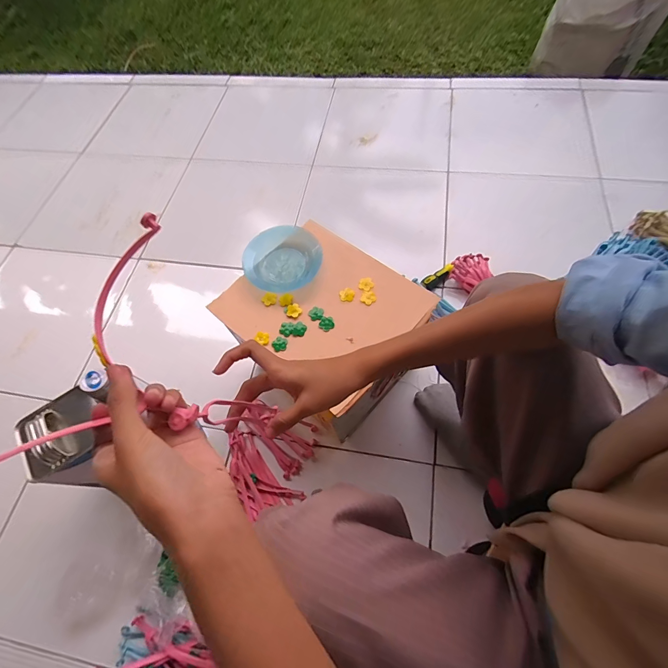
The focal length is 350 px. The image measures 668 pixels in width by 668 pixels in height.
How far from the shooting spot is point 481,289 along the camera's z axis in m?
0.422

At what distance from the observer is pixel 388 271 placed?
0.562m

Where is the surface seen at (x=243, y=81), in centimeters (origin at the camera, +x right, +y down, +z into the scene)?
(-32.5, -90.1, 126.4)

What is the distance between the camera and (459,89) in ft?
3.590

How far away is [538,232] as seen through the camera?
1.045 metres

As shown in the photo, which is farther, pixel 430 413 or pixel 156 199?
pixel 156 199

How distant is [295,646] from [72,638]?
2.100ft

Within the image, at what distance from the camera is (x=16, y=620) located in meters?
0.601

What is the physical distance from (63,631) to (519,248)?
138.4 centimetres

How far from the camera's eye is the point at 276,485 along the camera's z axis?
663 millimetres

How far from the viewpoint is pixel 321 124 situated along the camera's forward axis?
1.378 m

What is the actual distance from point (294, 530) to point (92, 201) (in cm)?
113.5

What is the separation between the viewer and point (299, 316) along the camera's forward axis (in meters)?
0.544

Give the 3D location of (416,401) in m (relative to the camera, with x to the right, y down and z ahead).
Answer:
(0.164, 0.134, 0.703)

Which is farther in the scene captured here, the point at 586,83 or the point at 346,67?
the point at 346,67

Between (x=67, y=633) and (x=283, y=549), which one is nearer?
(x=283, y=549)

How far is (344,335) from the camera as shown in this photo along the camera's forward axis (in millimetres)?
526

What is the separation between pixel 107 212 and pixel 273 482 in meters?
0.886

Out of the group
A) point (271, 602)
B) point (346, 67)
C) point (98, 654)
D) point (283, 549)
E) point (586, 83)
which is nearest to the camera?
point (271, 602)

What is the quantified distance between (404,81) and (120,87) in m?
1.007

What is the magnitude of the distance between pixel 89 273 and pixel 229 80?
2.780 ft

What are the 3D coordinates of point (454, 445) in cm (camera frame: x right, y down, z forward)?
(22.7, 20.9, 66.4)

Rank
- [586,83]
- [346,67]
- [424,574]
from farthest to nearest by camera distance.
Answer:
[346,67], [586,83], [424,574]
